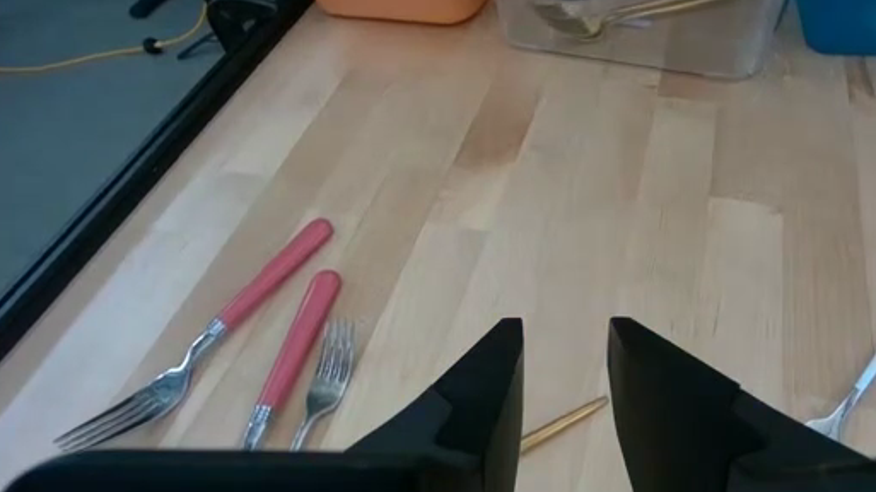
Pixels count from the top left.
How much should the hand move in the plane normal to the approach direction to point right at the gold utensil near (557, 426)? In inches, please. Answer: right by 1 in, down by 5 in
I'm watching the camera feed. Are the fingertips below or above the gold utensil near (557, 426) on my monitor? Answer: above
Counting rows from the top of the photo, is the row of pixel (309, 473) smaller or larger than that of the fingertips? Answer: larger
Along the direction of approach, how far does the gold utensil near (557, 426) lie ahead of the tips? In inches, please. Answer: roughly 6 in
